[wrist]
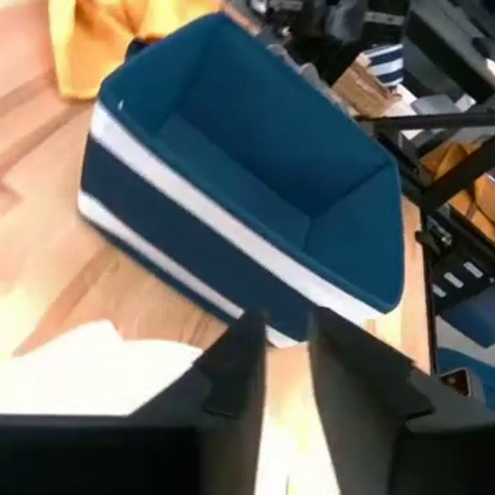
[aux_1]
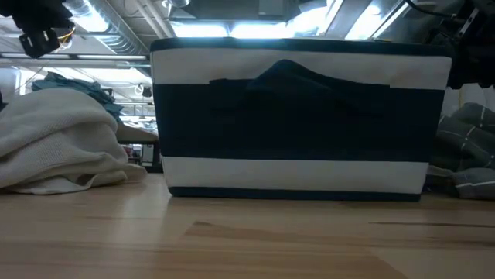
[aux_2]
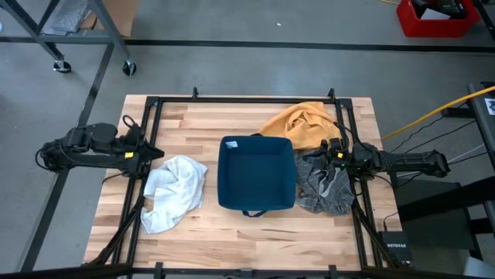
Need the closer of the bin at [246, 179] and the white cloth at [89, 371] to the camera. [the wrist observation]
the white cloth
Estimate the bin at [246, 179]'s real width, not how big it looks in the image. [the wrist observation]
26.5 cm
